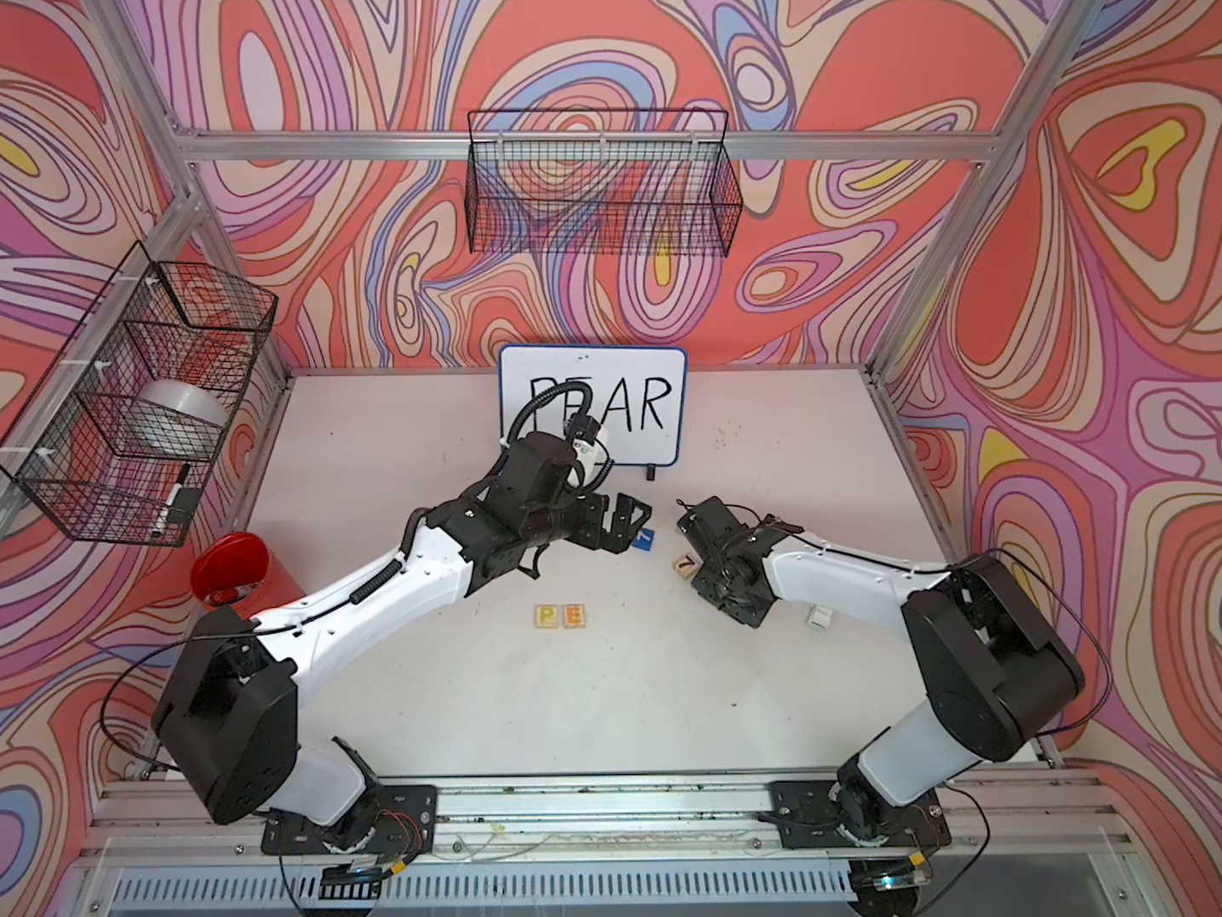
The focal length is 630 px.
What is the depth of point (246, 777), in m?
0.419
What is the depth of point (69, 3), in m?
0.736
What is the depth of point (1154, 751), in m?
0.698
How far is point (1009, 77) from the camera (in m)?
0.853
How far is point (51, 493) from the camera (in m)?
0.638
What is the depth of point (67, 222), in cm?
72.6
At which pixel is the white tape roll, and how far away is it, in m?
(172, 415), 0.706 m
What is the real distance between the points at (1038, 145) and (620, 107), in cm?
57.6
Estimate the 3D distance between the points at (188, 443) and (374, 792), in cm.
44.9
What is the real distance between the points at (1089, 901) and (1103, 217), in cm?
79.8
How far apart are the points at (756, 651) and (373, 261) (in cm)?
87.3
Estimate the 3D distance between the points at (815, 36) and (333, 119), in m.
0.671
